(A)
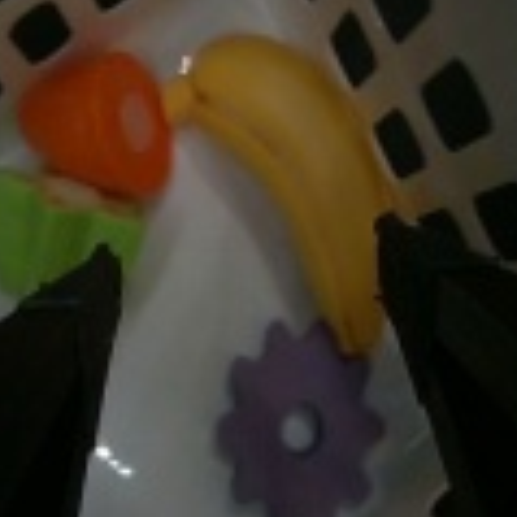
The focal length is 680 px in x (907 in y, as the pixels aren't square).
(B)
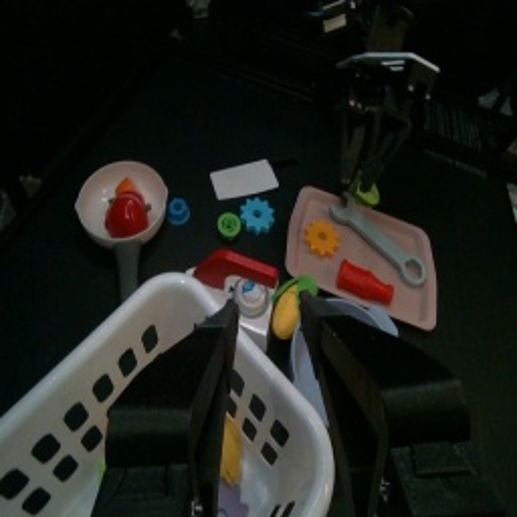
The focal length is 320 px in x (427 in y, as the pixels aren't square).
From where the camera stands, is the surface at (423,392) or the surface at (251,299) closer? surface at (423,392)
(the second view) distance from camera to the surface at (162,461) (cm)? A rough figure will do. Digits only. 7
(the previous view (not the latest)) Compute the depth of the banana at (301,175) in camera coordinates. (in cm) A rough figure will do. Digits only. 21
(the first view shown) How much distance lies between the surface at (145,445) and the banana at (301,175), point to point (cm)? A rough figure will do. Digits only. 9
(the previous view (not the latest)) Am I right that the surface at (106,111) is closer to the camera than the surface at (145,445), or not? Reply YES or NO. YES
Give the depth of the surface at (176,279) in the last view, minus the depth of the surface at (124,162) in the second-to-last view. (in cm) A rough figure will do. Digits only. 7
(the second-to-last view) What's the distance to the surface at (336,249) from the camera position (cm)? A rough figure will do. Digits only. 22
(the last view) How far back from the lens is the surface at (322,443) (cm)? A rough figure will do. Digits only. 23
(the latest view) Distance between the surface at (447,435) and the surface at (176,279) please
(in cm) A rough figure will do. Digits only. 24
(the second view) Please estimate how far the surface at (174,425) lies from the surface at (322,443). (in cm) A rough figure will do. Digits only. 19
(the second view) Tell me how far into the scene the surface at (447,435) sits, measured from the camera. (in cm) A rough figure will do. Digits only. 7
